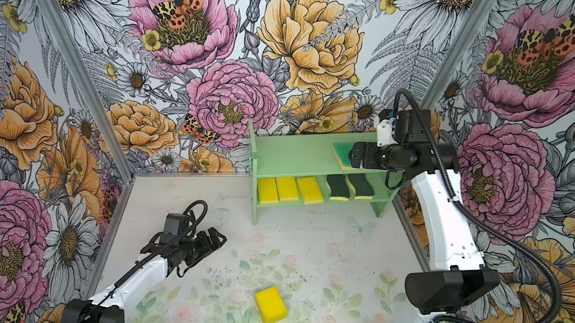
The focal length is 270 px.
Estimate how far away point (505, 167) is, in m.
0.728
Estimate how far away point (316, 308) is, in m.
0.865
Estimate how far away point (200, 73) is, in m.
0.944
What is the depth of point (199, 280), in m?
0.915
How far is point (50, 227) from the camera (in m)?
0.791
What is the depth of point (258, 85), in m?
0.976
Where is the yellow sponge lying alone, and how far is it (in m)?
(272, 308), 0.823 m
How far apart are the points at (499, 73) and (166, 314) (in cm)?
117.0
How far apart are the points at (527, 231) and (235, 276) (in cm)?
79.1
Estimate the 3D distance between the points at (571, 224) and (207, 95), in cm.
103.1
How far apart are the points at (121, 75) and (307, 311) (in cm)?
99.7
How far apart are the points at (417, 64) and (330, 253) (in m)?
0.710
